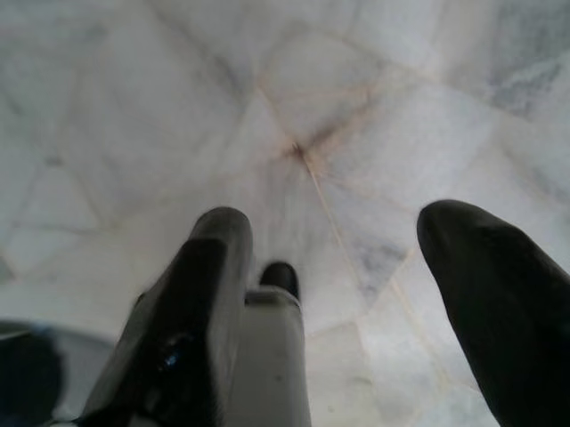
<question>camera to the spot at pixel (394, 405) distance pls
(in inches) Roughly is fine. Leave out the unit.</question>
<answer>25</answer>
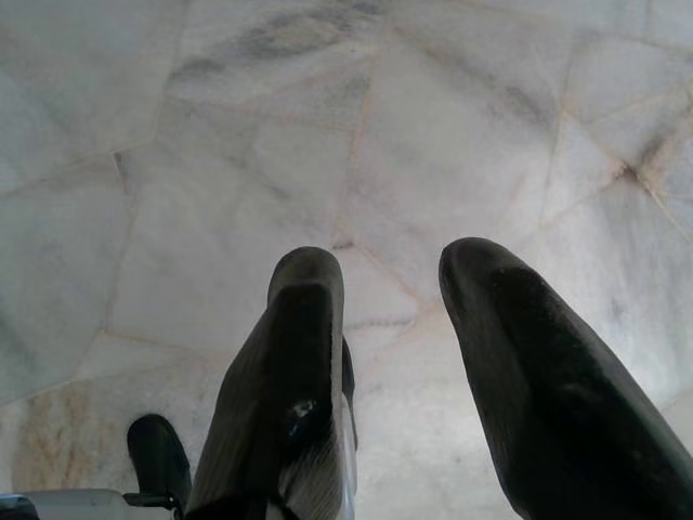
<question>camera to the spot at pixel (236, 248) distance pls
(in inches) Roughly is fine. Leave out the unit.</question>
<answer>26</answer>
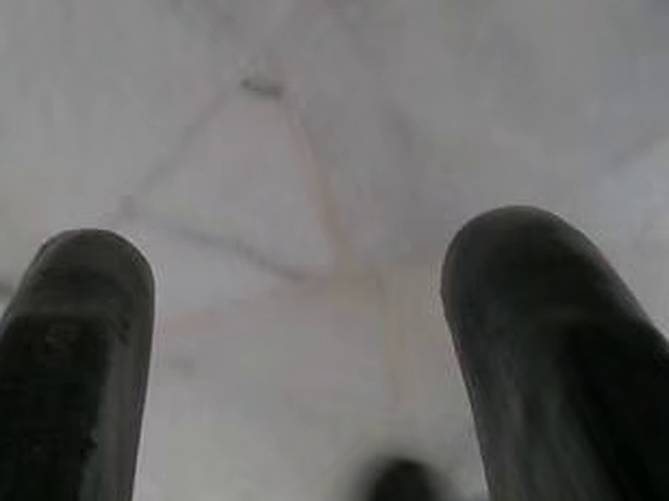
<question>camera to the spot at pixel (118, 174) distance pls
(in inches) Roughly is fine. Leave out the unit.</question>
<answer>26</answer>
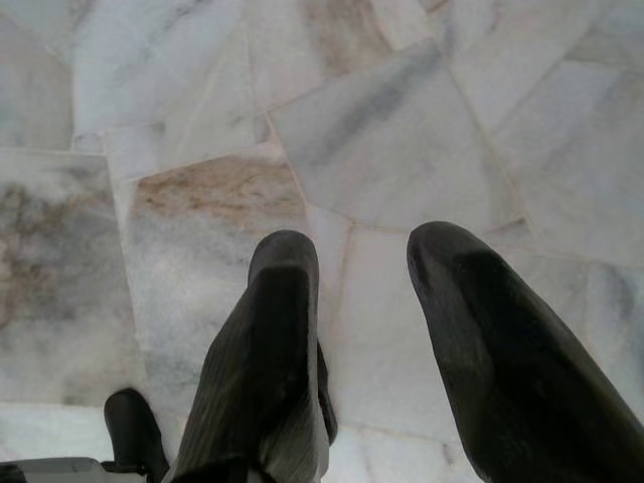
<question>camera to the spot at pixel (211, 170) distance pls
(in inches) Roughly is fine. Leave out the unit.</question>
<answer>27</answer>
